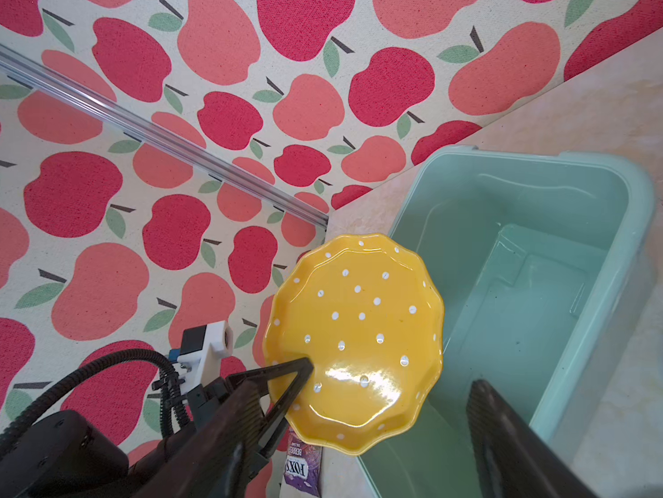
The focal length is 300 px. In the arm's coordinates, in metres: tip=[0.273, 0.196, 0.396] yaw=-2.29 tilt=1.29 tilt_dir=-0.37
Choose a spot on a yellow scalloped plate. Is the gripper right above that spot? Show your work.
Yellow scalloped plate: at (359, 306)
Going straight down, the gripper lands at: (652, 446)
Error right in the image ≈ -0.150 m
Error up in the image ≈ 0.116 m
Image right, in the arm's axes = (cos(yaw), sin(yaw)) = (cos(-2.29), sin(-2.29)) = (-0.659, -0.752)
Image up, in the arm's axes = (-sin(yaw), cos(yaw)) = (0.752, -0.659)
Move = error right · image right + error up · image up = -0.150 · (-0.659, -0.752) + 0.116 · (0.752, -0.659) = (0.186, 0.036) m
New position = tip + move = (0.273, 0.196) + (0.186, 0.036) = (0.459, 0.232) m
Distance to move = √(0.186² + 0.036²) = 0.189 m
Lined up (within 0.02 m)? 0.189 ≥ 0.02, so no
